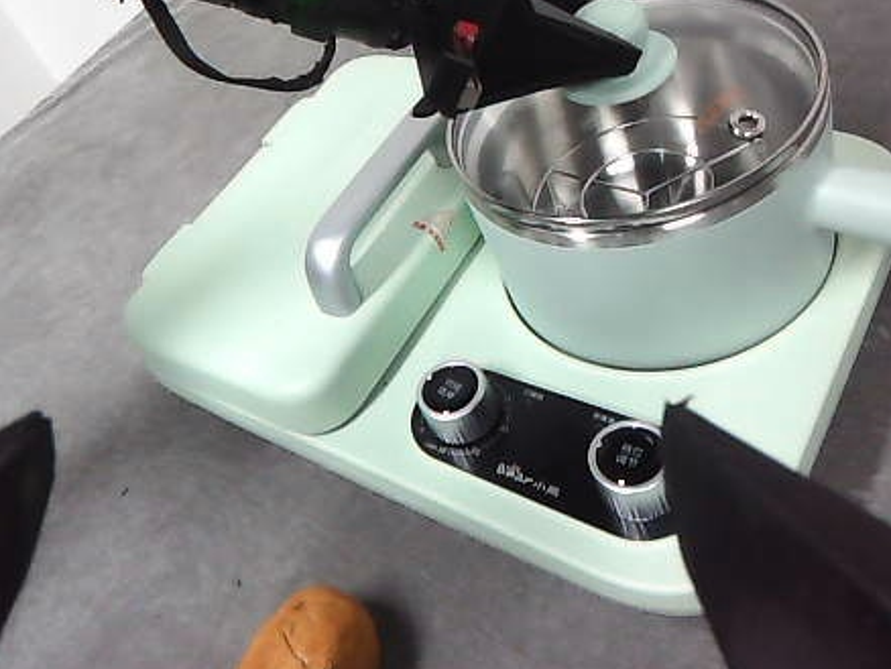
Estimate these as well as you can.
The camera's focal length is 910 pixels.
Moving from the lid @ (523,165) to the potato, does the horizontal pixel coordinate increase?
No.
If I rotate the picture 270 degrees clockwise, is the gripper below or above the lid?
Below.
